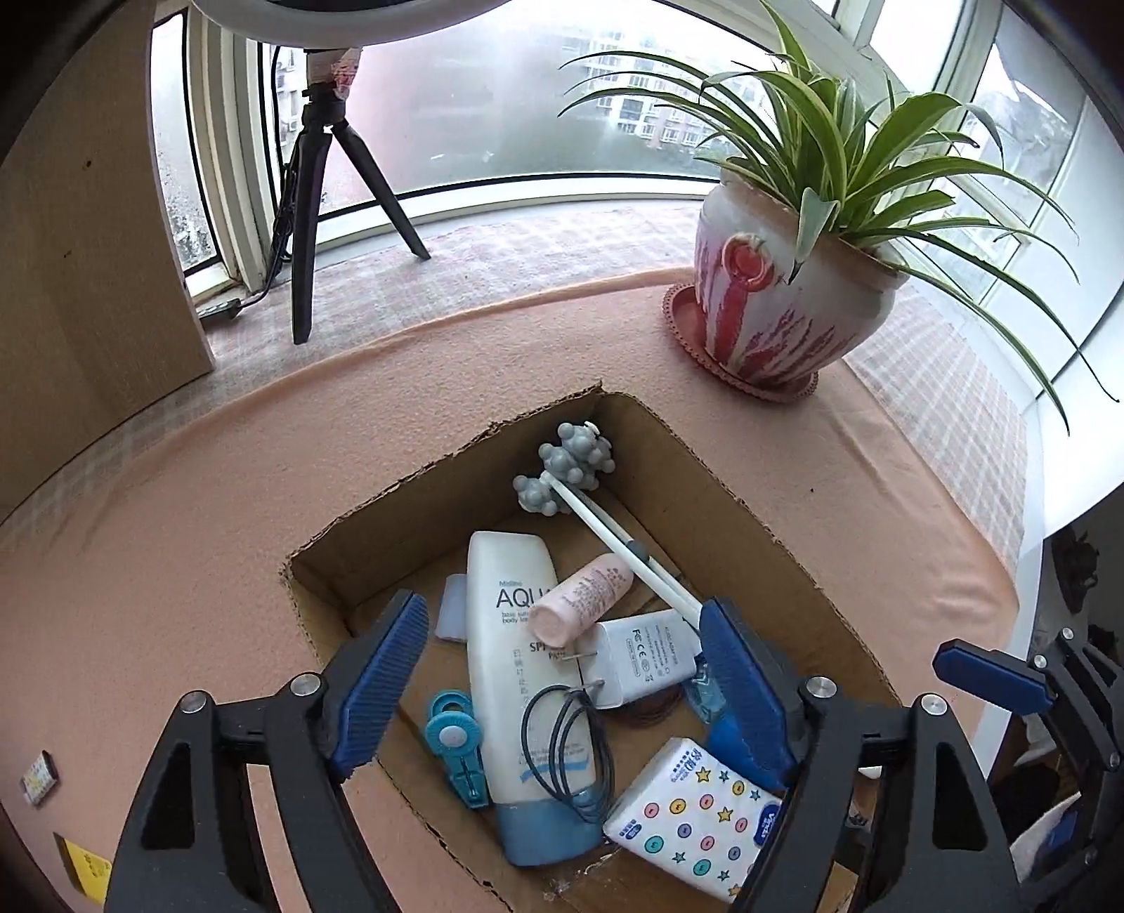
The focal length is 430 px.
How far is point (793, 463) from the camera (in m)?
0.293
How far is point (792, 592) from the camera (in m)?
0.177
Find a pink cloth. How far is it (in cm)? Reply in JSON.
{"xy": [220, 496], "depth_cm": 20.6}
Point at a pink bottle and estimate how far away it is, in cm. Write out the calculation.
Pixel: (587, 594)
Edge pixels: (565, 580), (596, 620)
Size in the image = sqrt((596 - 565)^2 + (620 - 580)^2) = 51 px
Physical size ≈ 2.1 cm
Distance = focal length * physical size / size in the image = 430 * 2.1 / 51 = 17.7 cm
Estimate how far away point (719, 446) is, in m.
0.289
